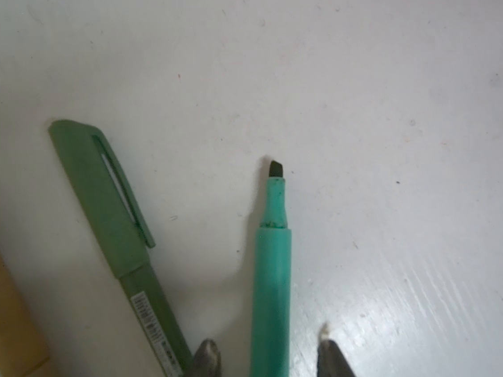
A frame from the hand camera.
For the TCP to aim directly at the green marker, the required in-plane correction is 0.0 cm to the left and 0.4 cm up.
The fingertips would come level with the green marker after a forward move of 2.1 cm.
